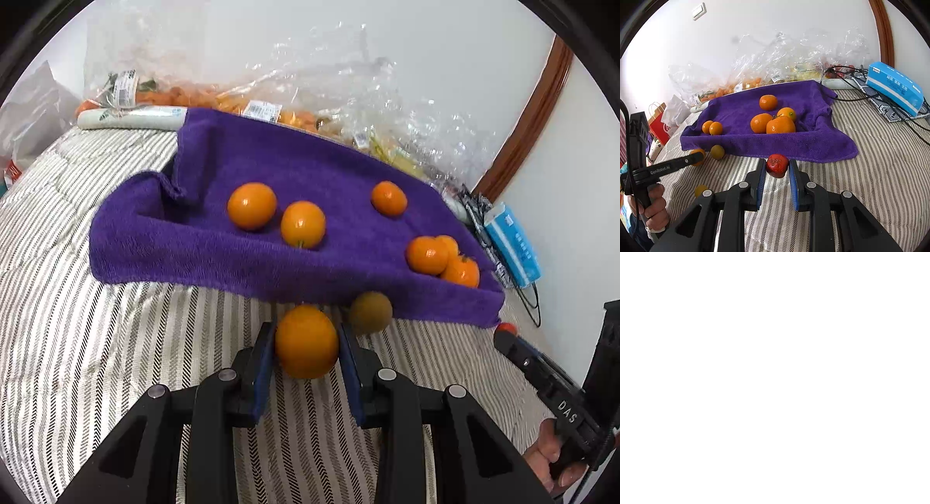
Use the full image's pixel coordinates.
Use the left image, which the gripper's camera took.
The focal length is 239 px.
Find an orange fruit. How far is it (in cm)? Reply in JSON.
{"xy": [307, 340], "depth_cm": 10.1}
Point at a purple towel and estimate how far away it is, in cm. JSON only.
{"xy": [240, 256], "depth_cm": 11.6}
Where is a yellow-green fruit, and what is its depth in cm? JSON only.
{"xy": [370, 312], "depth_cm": 13.7}
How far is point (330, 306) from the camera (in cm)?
15.4
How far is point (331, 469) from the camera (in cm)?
8.8
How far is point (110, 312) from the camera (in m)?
0.097
